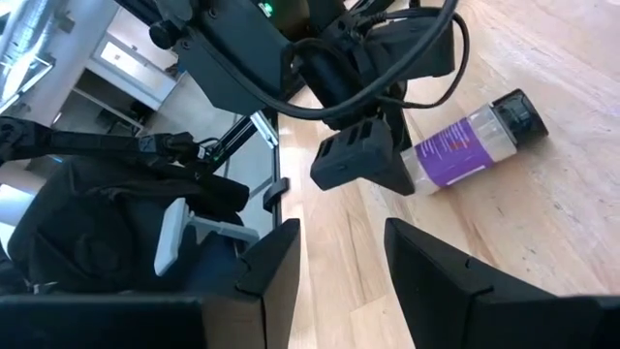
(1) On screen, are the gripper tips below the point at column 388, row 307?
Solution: no
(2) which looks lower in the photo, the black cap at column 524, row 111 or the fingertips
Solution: the fingertips
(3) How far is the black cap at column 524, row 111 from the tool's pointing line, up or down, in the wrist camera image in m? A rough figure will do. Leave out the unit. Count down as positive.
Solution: -0.02
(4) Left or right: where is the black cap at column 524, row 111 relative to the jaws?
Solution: right
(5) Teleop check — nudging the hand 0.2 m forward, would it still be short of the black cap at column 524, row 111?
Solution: no
